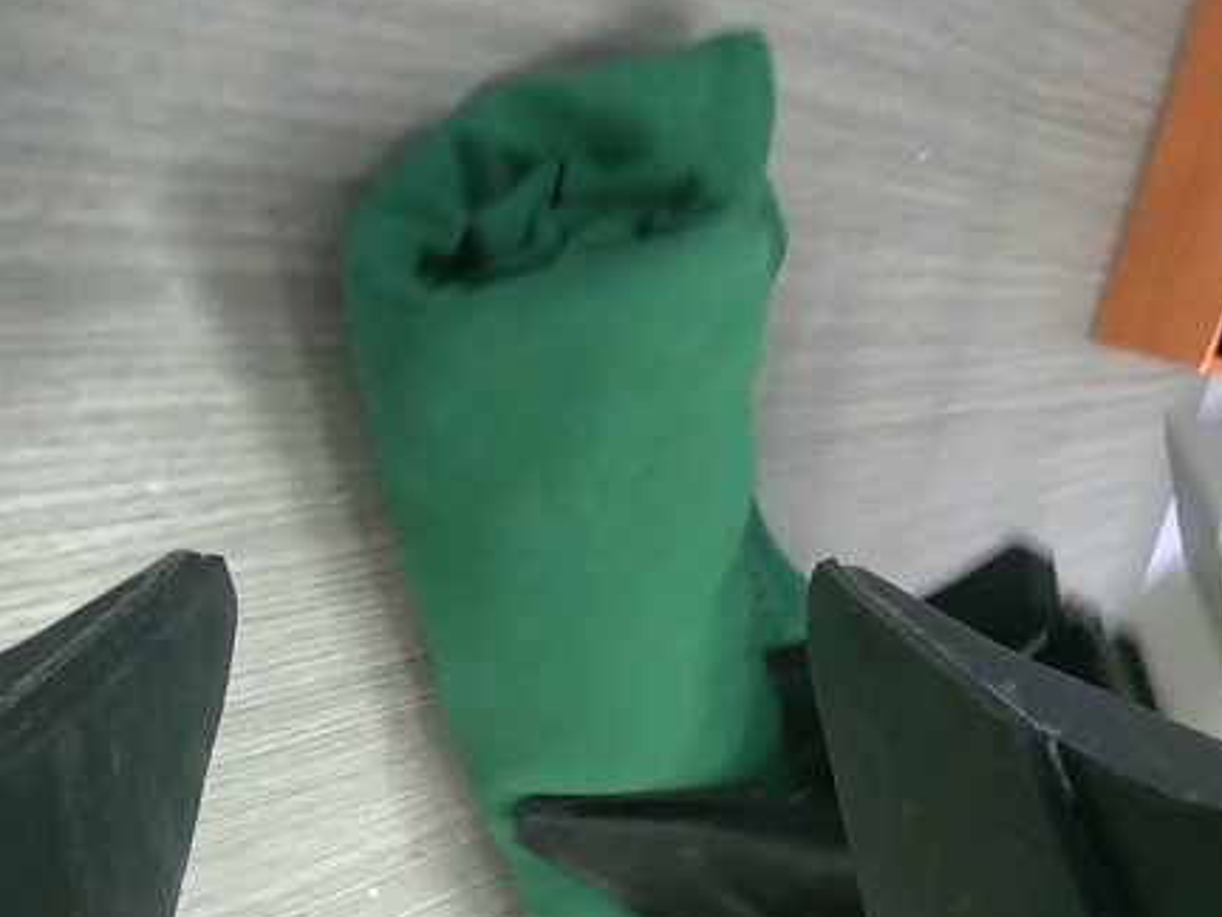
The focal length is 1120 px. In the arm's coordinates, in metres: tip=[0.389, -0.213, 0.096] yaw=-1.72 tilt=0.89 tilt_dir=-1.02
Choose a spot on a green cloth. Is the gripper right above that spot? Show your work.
Green cloth: pixel (561, 264)
Where the gripper would land: (220, 432)
Gap right in the image ≈ 0.044 m
Gap up in the image ≈ 0.031 m
Image right, in the arm's axes = (cos(yaw), sin(yaw)) = (cos(-1.72), sin(-1.72)) = (-0.149, -0.989)
Image up, in the arm's axes = (-sin(yaw), cos(yaw)) = (0.989, -0.149)
Move = gap right · image right + gap up · image up = 0.044 · (-0.149, -0.989) + 0.031 · (0.989, -0.149) = (0.024, -0.048) m
Goal = tip + move = (0.389, -0.213) + (0.024, -0.048) = (0.413, -0.261) m
Distance to move = √(0.024² + (-0.048)²) = 0.054 m
Lined up (within 0.02 m)? 0.054 ≥ 0.02, so no
